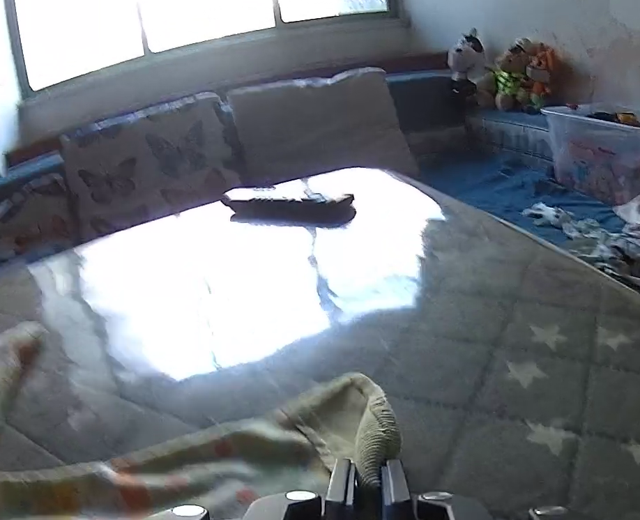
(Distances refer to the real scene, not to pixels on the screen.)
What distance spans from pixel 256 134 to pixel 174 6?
4.052 ft

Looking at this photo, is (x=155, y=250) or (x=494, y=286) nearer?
(x=494, y=286)

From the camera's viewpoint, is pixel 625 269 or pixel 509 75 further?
pixel 509 75

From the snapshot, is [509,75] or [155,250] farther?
[509,75]

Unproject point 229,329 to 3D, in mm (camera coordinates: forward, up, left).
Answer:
(334, -44, 59)

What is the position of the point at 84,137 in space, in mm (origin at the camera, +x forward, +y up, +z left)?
(1688, 462, 838)

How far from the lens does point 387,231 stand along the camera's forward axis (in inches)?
17.79

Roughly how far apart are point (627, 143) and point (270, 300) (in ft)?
3.926

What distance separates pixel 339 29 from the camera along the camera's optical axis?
8.497 feet

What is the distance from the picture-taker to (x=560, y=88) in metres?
1.690

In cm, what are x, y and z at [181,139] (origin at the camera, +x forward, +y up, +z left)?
(174.6, 43.1, 48.4)

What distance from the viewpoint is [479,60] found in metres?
2.035

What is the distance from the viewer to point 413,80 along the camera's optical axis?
1.980 meters

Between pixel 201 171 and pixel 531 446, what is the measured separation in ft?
5.571

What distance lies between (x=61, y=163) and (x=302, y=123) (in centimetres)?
89.6

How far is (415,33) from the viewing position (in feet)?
8.618

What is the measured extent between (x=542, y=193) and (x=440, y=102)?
0.747 m

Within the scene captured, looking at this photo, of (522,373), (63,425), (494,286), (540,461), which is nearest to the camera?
(540,461)

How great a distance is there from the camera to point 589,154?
4.255 feet

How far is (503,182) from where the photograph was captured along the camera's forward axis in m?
1.574

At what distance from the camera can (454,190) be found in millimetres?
1594

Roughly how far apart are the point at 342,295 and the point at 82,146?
165.3cm

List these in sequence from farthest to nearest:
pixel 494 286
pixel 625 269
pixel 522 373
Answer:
pixel 625 269
pixel 494 286
pixel 522 373
